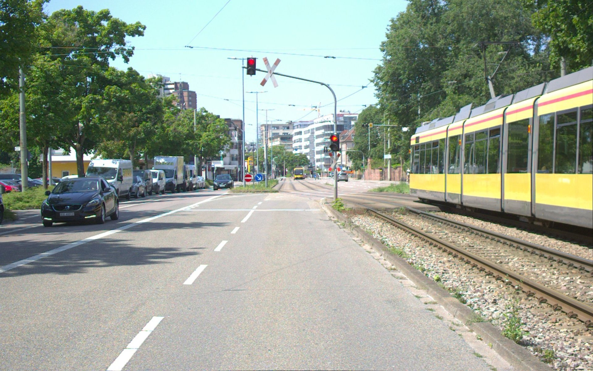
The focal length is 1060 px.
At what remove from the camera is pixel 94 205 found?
31.3 m

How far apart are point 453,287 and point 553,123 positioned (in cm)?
1066

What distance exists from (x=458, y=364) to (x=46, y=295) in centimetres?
629

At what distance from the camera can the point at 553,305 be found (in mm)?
11992

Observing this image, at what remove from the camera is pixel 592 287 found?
47.0 ft

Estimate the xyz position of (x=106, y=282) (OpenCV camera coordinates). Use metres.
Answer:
(-2.57, 1.36, 14.45)

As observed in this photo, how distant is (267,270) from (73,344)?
23.0 feet

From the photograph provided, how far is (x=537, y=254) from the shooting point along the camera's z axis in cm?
1968

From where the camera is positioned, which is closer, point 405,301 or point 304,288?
point 405,301

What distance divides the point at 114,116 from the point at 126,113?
5.97 m

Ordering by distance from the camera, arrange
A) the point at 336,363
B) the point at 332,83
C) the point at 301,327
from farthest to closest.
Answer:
the point at 332,83 > the point at 301,327 > the point at 336,363

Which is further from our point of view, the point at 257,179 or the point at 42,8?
the point at 257,179

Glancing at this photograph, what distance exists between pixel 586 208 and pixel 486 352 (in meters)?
11.9

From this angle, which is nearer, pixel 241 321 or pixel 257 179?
pixel 241 321

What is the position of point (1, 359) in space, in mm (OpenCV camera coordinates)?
(-2357, 1419, 8499)

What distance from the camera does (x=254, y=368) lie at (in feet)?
26.4

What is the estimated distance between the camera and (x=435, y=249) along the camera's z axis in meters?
20.8

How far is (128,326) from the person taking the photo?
1025 cm

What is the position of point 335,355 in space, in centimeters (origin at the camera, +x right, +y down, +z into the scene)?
(33, 142, 869)

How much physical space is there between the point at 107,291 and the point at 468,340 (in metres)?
5.49

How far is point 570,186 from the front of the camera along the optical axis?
21.3 meters

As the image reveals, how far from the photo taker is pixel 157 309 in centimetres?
1153

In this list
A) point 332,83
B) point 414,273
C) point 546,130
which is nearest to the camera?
point 414,273
